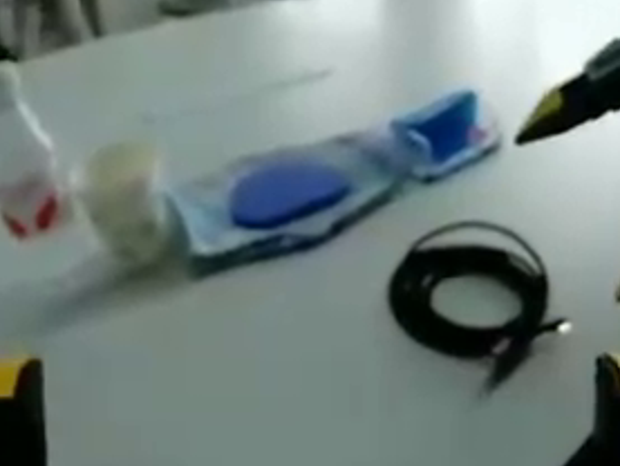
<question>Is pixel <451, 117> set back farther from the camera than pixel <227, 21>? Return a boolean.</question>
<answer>False</answer>
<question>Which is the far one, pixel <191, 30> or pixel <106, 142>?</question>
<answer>pixel <191, 30></answer>
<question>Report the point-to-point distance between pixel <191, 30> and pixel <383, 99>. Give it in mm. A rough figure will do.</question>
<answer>586</answer>
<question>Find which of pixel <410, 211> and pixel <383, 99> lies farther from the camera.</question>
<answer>pixel <383, 99></answer>
